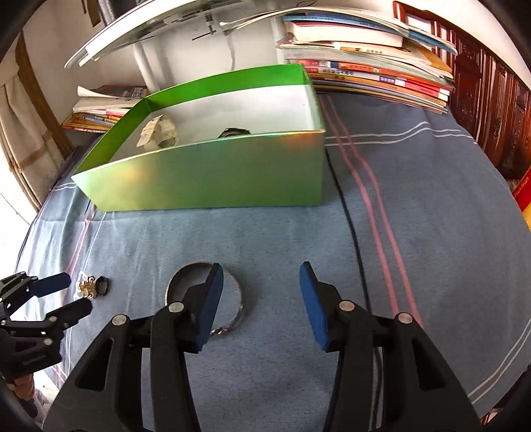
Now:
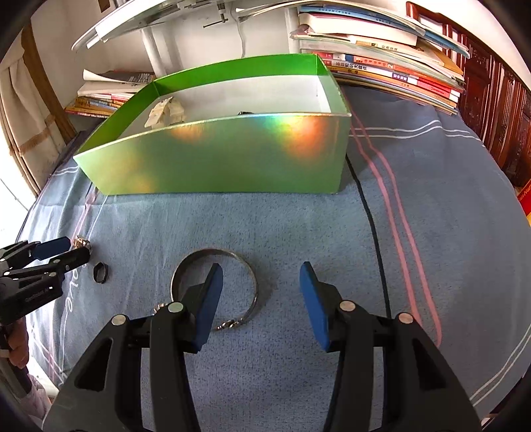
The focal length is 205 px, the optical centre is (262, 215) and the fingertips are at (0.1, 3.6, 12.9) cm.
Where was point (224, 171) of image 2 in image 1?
[211, 189]
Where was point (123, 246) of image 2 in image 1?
[122, 261]
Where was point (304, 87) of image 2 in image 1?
[290, 98]
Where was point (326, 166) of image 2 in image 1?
[307, 180]
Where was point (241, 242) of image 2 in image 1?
[228, 255]
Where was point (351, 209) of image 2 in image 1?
[333, 220]
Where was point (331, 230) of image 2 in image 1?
[313, 241]
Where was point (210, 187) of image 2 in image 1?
[200, 203]
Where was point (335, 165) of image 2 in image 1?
[315, 179]
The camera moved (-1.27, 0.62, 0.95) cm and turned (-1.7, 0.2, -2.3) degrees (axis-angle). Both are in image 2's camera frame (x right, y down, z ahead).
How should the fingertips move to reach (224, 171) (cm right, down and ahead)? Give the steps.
In image 1: (211, 189)
Lens distortion: small
Without the rotation = (211, 189) rotated by (1.7, -0.2, 2.3) degrees = (211, 181)
Parallax in x = 211 - 224 = -13 px
Pixels from centre = 211 - 262 = -51 px
Depth = (focal length * move right - pixels from centre * move ahead) / parallax = (205 * (-1.27) - (-51) * 0.95) / (-13) = (-260.35 - (-48.45)) / (-13) = -211.9 / (-13) = 16.3 cm
Right of the camera = (x - centre x) * depth / focal length = (224 - 262) * 16.3 / 205 = -3.0 cm
Down from the camera = (y - centre y) * depth / focal length = (171 - 215) * 16.3 / 205 = -3.5 cm
From the fingertips = (right, down, depth) - fingertips = (-3.0, -3.5, 16.3) - (0.1, 3.6, 12.9) = (-3.1, -7.1, 3.4) cm
Between the fingers? no
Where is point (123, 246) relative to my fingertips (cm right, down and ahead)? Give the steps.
In image 1: (122, 261)
Lens distortion: too large to triangulate
Estimated depth ≈ 16.1 cm
Right of the camera ≈ -13.3 cm
Down from the camera ≈ 2.9 cm
From the fingertips = (right, down, depth) - fingertips = (-13.3, 2.9, 16.1) - (0.1, 3.6, 12.9) = (-13.4, -0.7, 3.2) cm
Between the fingers? no
